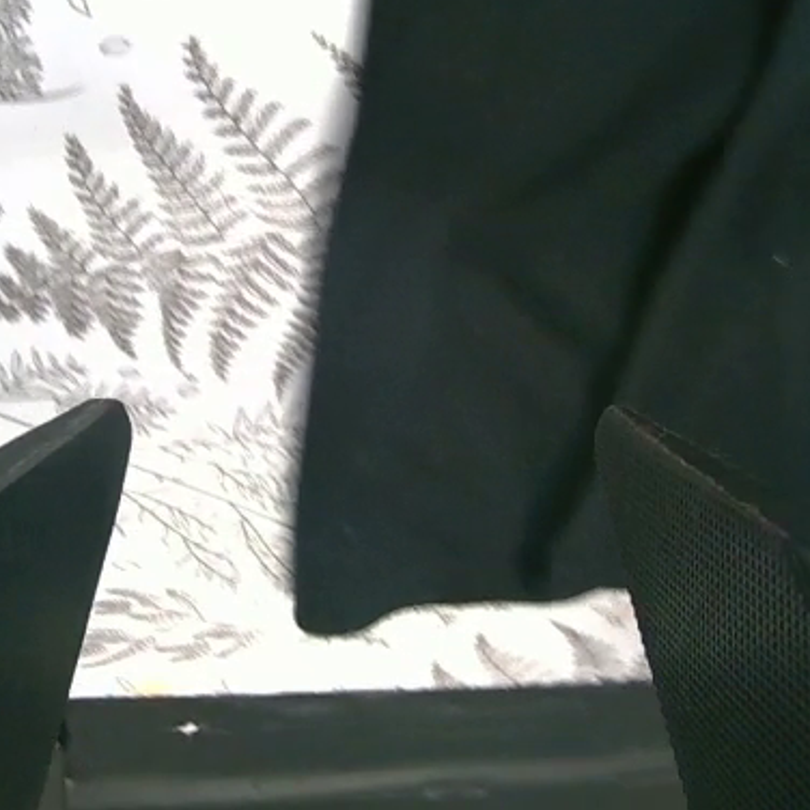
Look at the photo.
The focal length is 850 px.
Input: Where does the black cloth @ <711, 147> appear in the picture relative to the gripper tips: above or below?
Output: Above
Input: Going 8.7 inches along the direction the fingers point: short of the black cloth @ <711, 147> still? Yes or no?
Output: No
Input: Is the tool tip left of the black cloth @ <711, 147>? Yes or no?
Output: Yes
